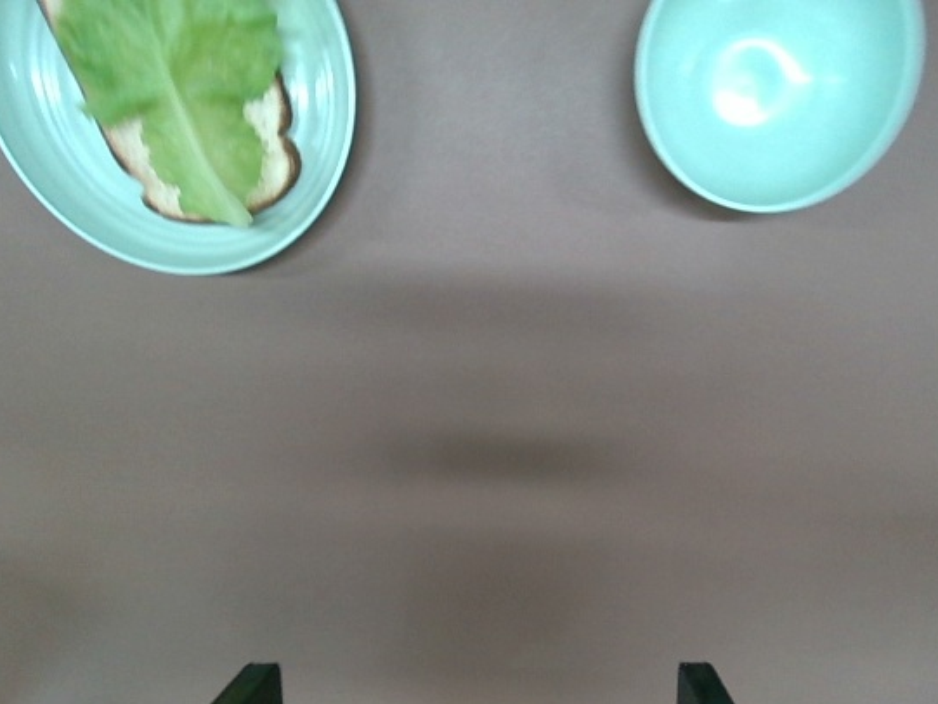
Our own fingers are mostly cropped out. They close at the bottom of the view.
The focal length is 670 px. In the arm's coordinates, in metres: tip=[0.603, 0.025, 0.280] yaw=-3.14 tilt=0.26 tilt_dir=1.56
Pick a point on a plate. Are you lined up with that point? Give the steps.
Plate: at (30, 96)
Spot straight below the gripper: (508, 369)
Offset right in the image: about -0.258 m
Offset up in the image: about 0.161 m
Image right, in the arm's axes = (cos(yaw), sin(yaw)) = (cos(-3.14), sin(-3.14)) = (-1.000, -0.002)
Image up, in the arm's axes = (-sin(yaw), cos(yaw)) = (0.002, -1.000)
Move = offset right * image right + offset up * image up = -0.258 * (-1.000, -0.002) + 0.161 * (0.002, -1.000) = (0.258, -0.160) m
New position = tip + move = (0.603, 0.025) + (0.258, -0.160) = (0.861, -0.135) m
Length of the move = sqrt(0.258^2 + (-0.160)^2) = 0.304 m
Lined up (within 0.02 m)? 0.304 >= 0.02, so no
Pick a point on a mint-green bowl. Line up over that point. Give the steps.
Mint-green bowl: at (774, 99)
Spot straight below the gripper: (508, 369)
Offset right in the image: about 0.149 m
Offset up in the image: about 0.155 m
Image right, in the arm's axes = (cos(yaw), sin(yaw)) = (cos(-3.14), sin(-3.14)) = (-1.000, -0.002)
Image up, in the arm's axes = (-sin(yaw), cos(yaw)) = (0.002, -1.000)
Move = offset right * image right + offset up * image up = 0.149 * (-1.000, -0.002) + 0.155 * (0.002, -1.000) = (-0.149, -0.155) m
New position = tip + move = (0.603, 0.025) + (-0.149, -0.155) = (0.454, -0.130) m
Length of the move = sqrt((-0.149)^2 + (-0.155)^2) = 0.215 m
Already lined up (within 0.02 m)? 0.215 >= 0.02, so no
